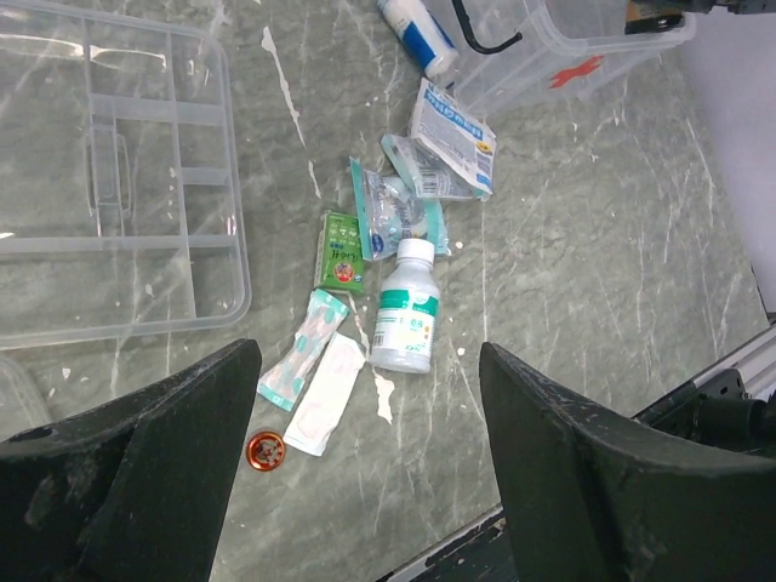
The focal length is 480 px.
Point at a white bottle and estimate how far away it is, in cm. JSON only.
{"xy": [405, 323], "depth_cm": 34.2}
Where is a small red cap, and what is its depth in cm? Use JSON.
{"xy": [267, 451], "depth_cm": 32.0}
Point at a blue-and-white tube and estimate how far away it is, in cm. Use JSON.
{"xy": [416, 32], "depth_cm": 40.6}
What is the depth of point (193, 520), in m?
0.102
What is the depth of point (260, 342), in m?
0.334
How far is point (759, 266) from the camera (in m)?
0.696
